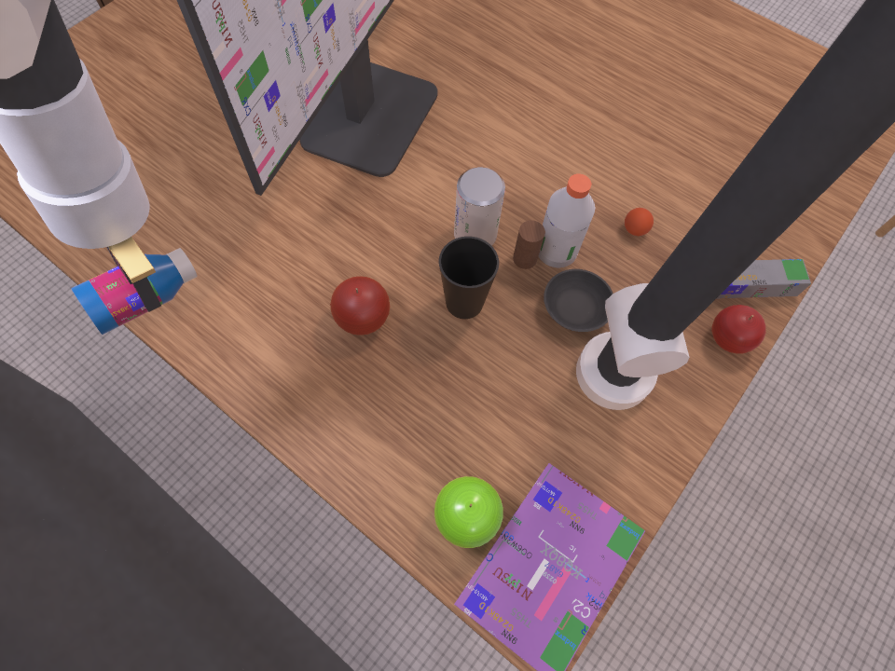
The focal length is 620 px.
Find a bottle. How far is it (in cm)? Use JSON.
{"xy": [567, 222], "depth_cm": 82.7}
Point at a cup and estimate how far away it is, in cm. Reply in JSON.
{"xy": [467, 270], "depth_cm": 87.3}
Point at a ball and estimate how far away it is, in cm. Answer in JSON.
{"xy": [639, 222], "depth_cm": 92.1}
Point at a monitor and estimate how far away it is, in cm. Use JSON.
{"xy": [296, 74], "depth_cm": 75.8}
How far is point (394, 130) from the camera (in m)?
1.019
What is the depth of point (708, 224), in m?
0.527
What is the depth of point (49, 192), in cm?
40.2
